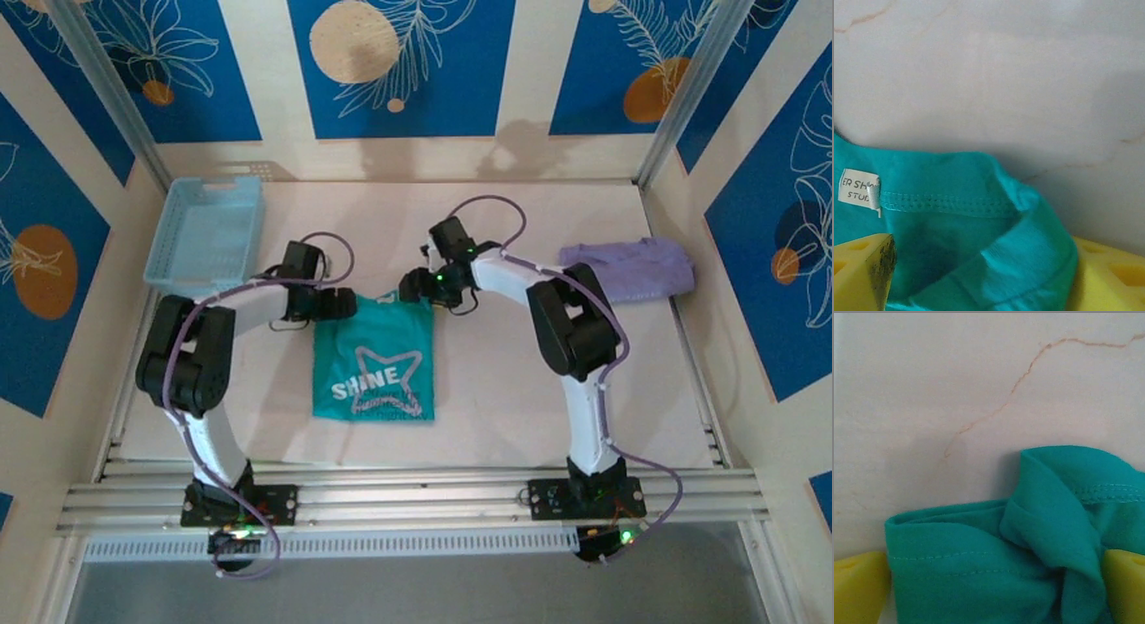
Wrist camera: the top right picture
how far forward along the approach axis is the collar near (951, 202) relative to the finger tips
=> That'd be 0.8 centimetres.
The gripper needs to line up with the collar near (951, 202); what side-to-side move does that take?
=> That's 0.9 centimetres to the left.
